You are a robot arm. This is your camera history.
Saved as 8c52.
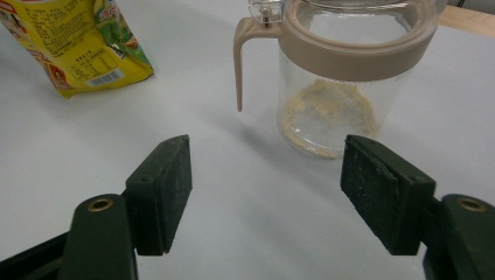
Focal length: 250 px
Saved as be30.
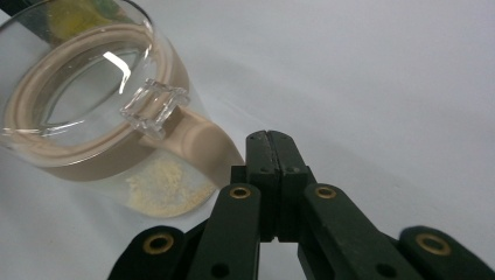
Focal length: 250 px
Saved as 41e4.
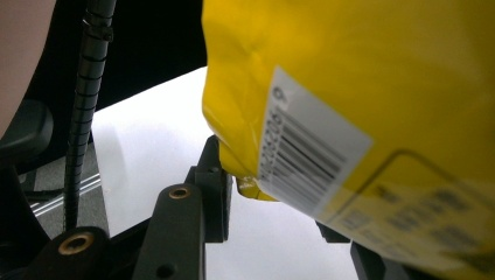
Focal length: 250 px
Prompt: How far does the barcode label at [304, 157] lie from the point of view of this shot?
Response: About 2.2 in

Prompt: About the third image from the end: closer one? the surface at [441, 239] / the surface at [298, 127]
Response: The surface at [441, 239]

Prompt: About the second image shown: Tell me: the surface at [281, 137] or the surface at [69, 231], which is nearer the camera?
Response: The surface at [281, 137]

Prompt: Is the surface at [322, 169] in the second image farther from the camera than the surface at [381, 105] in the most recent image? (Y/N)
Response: Y

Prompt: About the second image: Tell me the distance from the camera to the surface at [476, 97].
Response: About 6.7 in

